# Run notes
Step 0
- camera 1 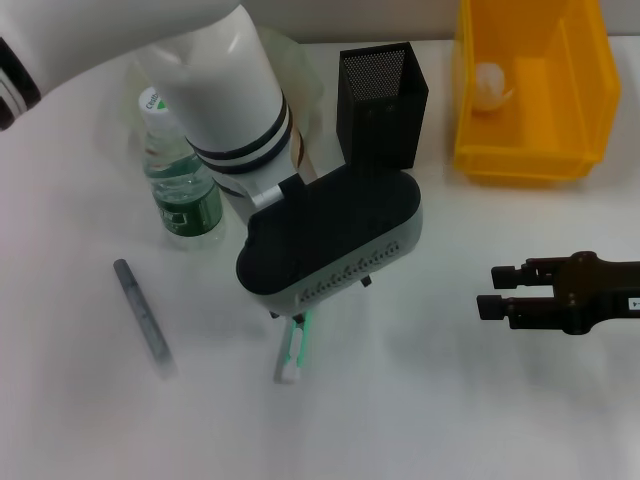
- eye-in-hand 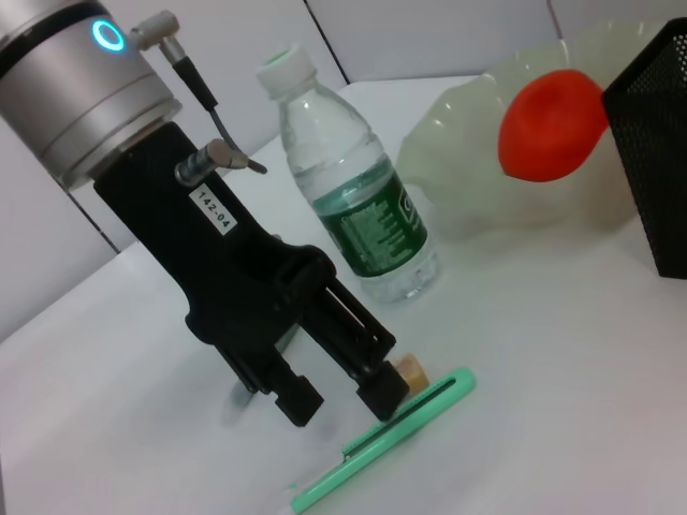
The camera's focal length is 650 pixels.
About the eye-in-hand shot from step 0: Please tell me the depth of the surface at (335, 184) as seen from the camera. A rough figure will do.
roughly 399 mm
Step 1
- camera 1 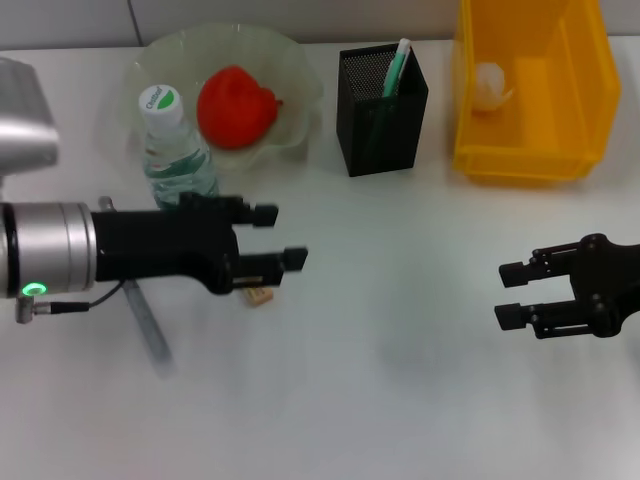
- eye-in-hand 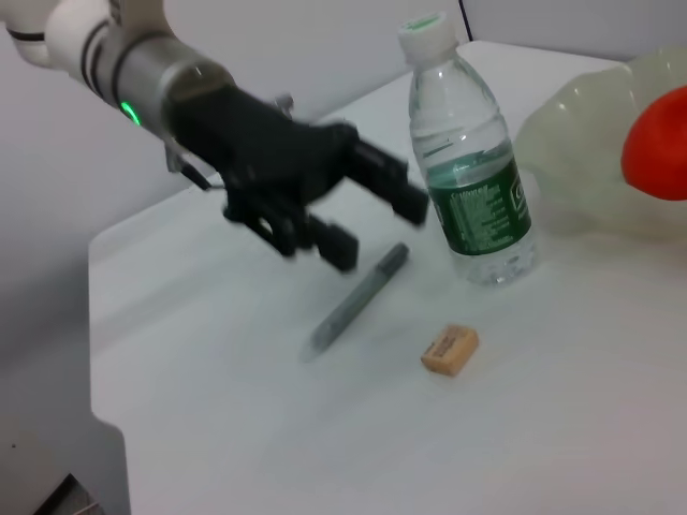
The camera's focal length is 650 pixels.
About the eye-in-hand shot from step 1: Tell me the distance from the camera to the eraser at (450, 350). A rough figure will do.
roughly 397 mm
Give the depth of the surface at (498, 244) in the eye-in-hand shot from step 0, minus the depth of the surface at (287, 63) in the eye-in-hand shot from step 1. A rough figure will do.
-420 mm
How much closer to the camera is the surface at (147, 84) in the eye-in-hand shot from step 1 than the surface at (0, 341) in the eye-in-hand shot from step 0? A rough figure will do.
412 mm
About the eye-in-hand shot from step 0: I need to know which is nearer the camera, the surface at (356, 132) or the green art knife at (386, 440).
the green art knife at (386, 440)
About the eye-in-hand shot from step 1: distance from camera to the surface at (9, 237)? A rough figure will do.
roughly 821 mm
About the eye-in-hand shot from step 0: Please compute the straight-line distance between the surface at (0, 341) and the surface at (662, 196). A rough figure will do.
roughly 772 mm
